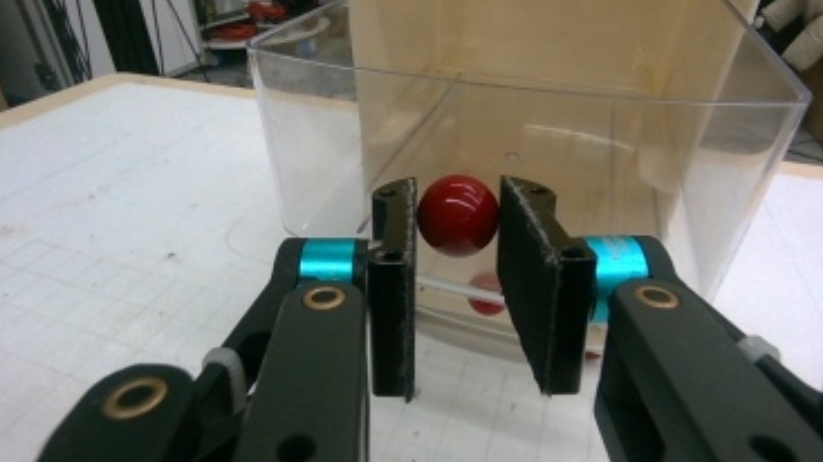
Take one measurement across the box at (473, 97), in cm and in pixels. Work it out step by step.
Physical size ~ 13.3 cm
Opposite edges: (252, 65), (786, 144)
Size in the image = sqrt((786 - 252)**2 + (144 - 65)**2) = 540 px
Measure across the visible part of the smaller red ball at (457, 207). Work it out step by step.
Physical size ~ 1.9 cm
Opposite edges: (457, 176), (457, 256)
Size in the image = 256 - 176 = 80 px
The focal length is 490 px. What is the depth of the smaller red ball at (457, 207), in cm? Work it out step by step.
Depth = focal length * physical size / size in the image = 490 * 1.9 / 80 = 11.6 cm
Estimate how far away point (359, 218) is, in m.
0.16
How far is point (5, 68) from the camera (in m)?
1.78
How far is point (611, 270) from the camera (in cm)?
8.1
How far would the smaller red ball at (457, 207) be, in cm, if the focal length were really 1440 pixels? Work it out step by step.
Depth = focal length * physical size / size in the image = 1440 * 1.9 / 80 = 34.2 cm
